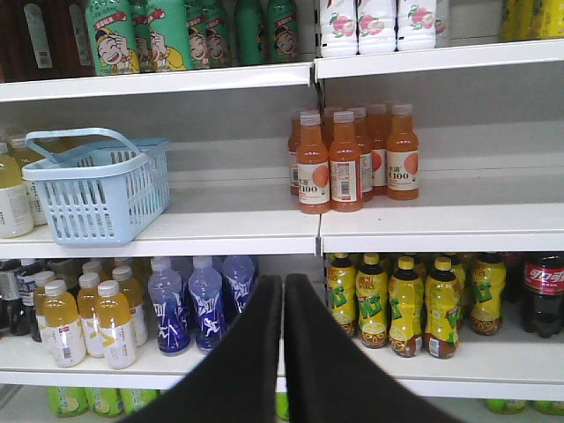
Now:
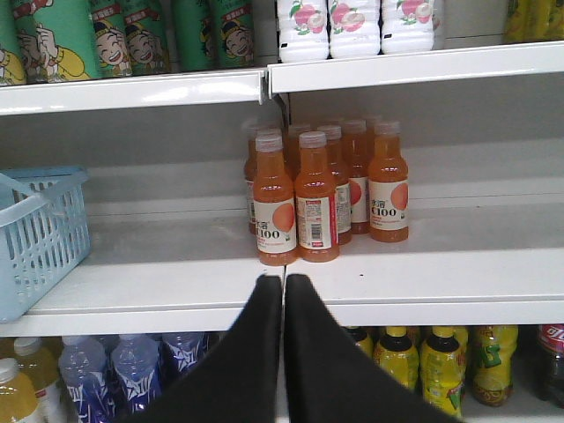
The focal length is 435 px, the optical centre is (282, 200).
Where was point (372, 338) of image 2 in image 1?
[387, 273]
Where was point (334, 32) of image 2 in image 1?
[361, 35]
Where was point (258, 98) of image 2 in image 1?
[306, 82]
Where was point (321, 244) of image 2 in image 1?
[348, 198]
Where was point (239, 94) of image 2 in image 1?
[289, 81]
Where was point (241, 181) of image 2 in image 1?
[285, 155]
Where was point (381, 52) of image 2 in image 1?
[396, 49]
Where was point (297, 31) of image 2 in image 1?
[334, 34]
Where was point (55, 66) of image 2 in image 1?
[163, 60]
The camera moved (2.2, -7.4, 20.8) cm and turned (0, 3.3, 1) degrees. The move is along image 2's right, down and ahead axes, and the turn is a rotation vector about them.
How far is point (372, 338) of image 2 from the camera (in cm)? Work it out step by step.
In image 1: (387, 273)
Lens distortion: small
Corrected for the turn = (387, 273) rotated by (0, -3.3, -1) degrees = (362, 271)
Disparity in y = 271 − 338 = -67 px
Pixels from centre = 271 − 200 = 71 px
Depth = (focal length × move down − pixels from centre × move ahead) / disparity = (435 × (-7.4) − 71 × 20.8) / (-67) = (-3219 − 1476.8) / (-67) = -4695.8 / (-67) = 70.1 cm
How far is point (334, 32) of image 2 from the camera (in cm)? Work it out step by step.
In image 1: (361, 35)
Lens distortion: small
Corrected for the turn = (361, 35) rotated by (0, -3.3, -1) degrees = (333, 35)
Disparity in y = 35 − 32 = 3 px, too small to triangulate
Depth by eye ≈ 54.4 cm
